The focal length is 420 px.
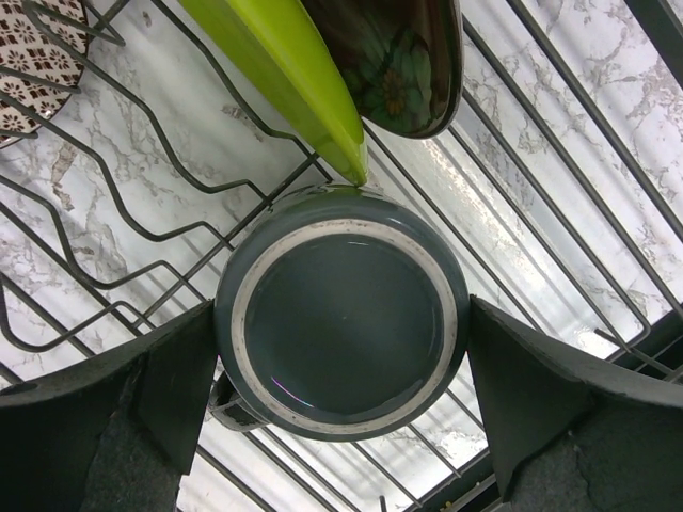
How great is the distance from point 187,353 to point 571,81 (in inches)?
8.92

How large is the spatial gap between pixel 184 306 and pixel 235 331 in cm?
13.1

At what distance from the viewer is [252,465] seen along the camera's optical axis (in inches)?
10.55

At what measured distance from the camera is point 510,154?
22.6 cm

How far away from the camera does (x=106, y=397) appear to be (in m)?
0.077

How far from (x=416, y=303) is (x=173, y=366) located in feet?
0.233

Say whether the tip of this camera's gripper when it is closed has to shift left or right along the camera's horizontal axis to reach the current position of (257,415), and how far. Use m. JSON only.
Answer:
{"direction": "left", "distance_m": 0.030}

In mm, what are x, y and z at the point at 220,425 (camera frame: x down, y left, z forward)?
(105, 80, 261)

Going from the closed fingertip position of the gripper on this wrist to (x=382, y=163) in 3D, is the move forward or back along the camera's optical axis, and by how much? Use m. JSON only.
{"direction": "forward", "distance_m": 0.077}

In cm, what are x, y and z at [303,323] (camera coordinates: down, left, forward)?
(2.0, 1.3, 12.8)

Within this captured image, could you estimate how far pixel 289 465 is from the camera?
26.9 cm

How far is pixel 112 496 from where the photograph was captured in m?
0.080

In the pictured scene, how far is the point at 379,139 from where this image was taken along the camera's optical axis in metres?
0.224

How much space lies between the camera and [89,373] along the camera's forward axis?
0.273 ft

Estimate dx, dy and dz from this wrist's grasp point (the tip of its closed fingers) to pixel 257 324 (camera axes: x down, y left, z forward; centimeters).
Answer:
(0.2, 2.6, -2.2)

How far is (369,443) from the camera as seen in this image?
26.6 cm

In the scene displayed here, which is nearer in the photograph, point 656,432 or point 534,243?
point 656,432

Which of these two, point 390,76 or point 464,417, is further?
point 464,417

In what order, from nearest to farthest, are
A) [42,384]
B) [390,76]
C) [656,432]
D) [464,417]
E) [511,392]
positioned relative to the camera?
[656,432] → [42,384] → [511,392] → [390,76] → [464,417]

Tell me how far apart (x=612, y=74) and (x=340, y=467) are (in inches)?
10.99

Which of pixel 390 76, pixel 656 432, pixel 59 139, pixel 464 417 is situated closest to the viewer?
pixel 656 432

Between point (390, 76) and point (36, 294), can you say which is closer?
point (390, 76)

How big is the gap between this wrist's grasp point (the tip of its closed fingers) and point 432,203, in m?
0.108

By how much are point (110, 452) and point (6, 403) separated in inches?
0.91

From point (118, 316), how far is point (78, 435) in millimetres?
195

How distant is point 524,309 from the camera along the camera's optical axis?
0.811 feet

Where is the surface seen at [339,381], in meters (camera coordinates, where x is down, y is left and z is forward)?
(0.039, 0.002, 0.132)
